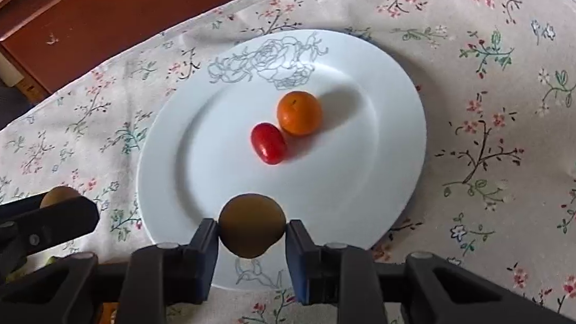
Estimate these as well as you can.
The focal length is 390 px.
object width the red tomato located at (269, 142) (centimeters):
2
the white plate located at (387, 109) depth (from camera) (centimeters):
24
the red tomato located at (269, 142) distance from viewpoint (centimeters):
25
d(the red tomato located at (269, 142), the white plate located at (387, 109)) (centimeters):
8
